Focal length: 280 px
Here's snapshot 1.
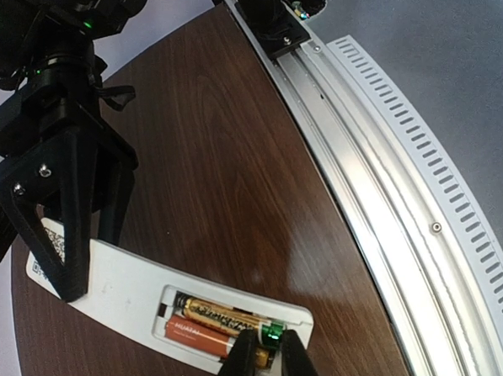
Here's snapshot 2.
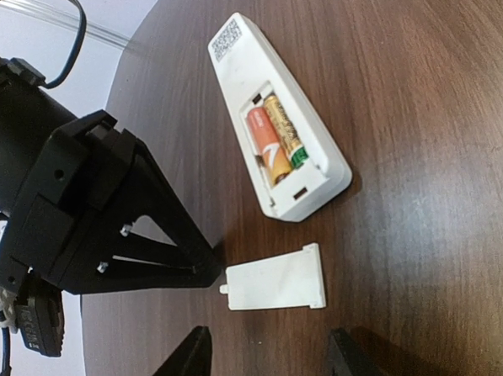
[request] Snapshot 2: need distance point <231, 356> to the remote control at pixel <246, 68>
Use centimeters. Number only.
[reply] 15.9
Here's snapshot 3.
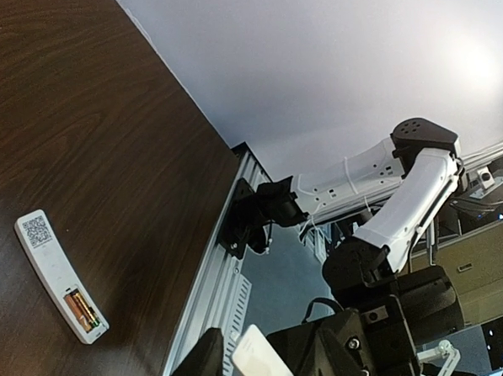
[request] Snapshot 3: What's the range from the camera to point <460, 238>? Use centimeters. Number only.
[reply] 232.5
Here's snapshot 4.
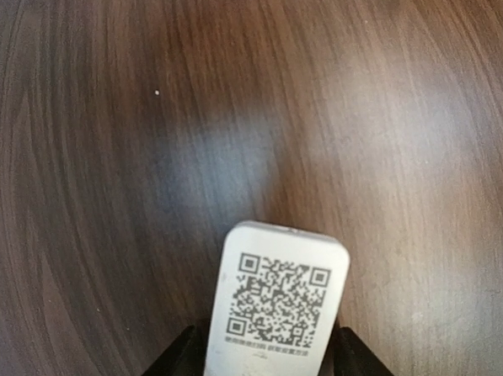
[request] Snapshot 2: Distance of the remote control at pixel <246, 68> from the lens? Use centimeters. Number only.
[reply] 14.5
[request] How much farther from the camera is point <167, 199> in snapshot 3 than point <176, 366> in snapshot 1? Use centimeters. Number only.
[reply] 16.9
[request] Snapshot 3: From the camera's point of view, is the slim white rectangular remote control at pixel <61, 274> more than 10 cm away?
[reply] yep
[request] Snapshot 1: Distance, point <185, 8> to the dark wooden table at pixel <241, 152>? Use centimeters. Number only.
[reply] 43.5
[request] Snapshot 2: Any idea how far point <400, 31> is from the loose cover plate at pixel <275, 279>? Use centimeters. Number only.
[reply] 12.9
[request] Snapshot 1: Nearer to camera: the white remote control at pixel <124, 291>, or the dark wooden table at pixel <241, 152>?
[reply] white remote control
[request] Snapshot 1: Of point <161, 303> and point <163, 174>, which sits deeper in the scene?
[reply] point <163, 174>
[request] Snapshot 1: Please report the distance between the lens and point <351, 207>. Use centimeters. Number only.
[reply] 27.0
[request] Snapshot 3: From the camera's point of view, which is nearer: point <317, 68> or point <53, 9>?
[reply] point <53, 9>
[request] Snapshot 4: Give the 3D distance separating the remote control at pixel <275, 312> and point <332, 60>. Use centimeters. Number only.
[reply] 8.9
